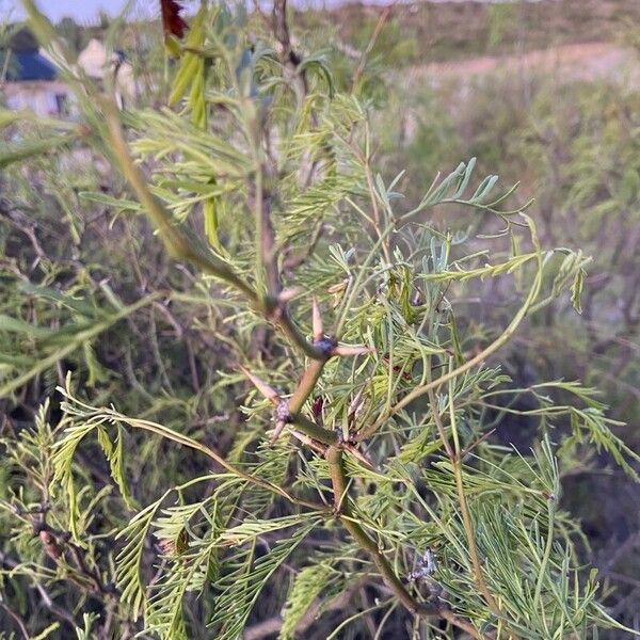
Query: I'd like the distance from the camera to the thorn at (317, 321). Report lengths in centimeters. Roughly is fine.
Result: 34 cm
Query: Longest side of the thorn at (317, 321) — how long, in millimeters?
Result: 15 mm
